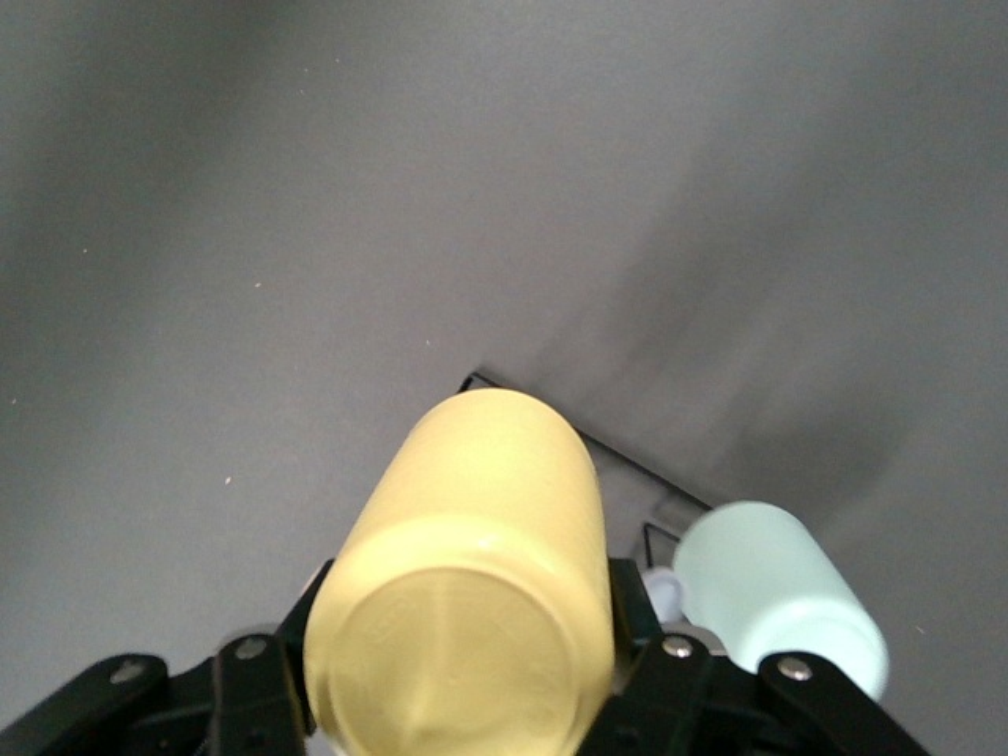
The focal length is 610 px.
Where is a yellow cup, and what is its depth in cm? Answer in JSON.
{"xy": [460, 630], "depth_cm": 11.5}
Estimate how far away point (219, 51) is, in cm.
35.4
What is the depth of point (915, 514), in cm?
38.1
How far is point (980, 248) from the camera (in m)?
0.355
